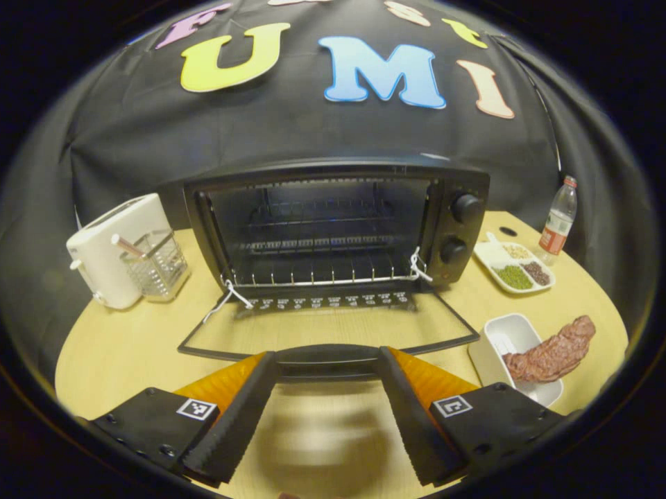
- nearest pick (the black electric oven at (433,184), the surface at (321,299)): The black electric oven at (433,184).
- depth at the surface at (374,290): 30 centimeters.
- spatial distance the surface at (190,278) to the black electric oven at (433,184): 44 centimeters.
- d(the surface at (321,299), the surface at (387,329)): 10 centimeters.
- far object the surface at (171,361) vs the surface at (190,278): The surface at (190,278).
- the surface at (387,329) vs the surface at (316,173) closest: The surface at (316,173).
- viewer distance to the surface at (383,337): 26 centimeters.
